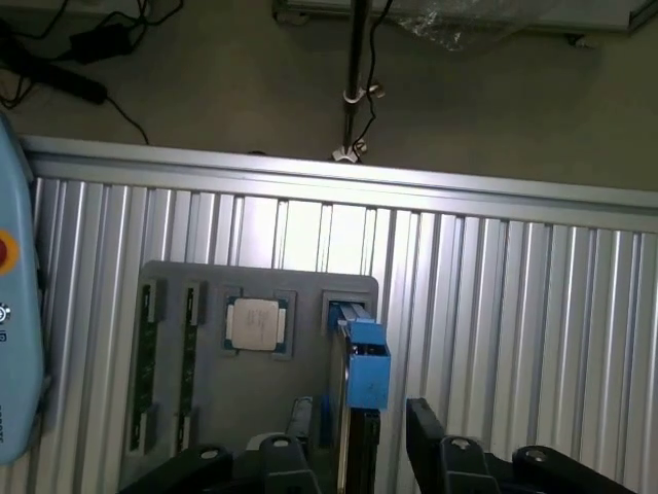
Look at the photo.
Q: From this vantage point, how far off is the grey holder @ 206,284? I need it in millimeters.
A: The depth is 349 millimeters.
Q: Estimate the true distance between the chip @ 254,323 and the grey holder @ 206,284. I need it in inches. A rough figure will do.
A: Best guess: 2 inches.
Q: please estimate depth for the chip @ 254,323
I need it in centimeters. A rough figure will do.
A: About 33 centimeters.
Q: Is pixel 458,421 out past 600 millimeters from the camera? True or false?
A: False
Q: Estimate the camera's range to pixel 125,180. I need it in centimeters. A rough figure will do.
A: About 36 centimeters.
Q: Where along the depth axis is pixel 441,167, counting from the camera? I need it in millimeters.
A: Approximately 1169 millimeters.
